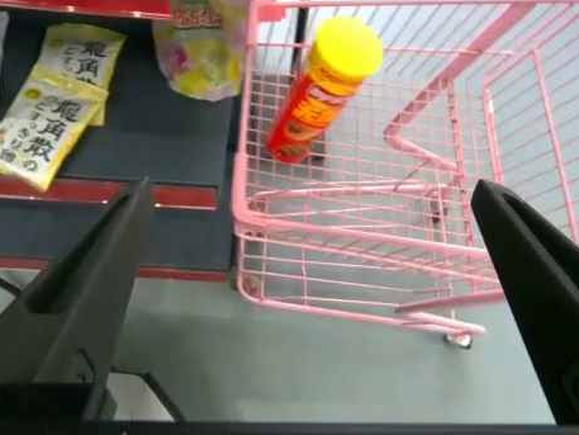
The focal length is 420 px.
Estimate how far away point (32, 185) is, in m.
0.631
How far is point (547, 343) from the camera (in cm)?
8.8
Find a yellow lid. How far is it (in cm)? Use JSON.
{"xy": [347, 41], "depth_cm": 40.5}
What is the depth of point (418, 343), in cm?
112.2
